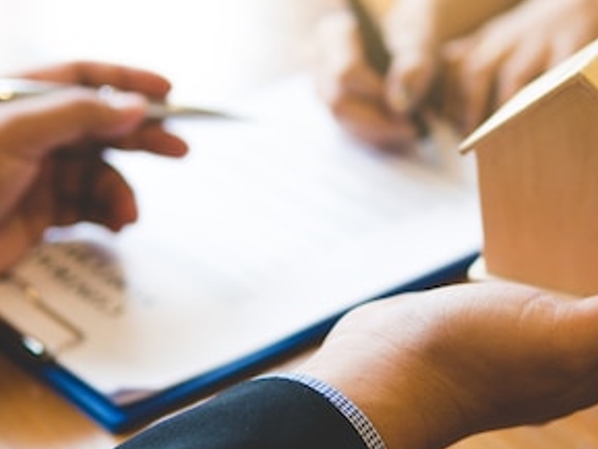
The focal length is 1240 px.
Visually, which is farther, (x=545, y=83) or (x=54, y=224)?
(x=54, y=224)

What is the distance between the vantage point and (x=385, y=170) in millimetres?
887

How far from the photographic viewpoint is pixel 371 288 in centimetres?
76

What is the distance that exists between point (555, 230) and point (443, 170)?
0.26 meters

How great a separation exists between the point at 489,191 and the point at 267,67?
0.45m

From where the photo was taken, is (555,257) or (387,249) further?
(387,249)

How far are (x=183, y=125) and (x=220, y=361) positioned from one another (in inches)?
11.7

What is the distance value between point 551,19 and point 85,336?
1.57ft

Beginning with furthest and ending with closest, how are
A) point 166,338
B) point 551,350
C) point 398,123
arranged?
point 398,123
point 166,338
point 551,350

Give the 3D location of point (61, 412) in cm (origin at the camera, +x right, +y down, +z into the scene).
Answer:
(-13, 10, 69)

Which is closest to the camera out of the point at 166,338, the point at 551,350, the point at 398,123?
the point at 551,350

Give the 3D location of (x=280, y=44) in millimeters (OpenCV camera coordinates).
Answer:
(-16, -159, 1089)

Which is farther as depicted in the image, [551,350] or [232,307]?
[232,307]

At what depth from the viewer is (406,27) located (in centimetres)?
107

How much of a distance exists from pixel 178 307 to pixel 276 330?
0.22ft

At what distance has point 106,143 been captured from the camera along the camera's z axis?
0.84m

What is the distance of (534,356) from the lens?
0.57 metres

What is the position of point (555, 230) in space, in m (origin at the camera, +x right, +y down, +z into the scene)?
(0.13, 0.00, 0.63)

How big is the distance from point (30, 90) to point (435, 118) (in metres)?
0.32

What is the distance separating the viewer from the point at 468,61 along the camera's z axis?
985mm

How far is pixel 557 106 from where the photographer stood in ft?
1.89

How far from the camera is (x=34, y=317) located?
754 millimetres

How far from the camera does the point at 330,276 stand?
77 centimetres
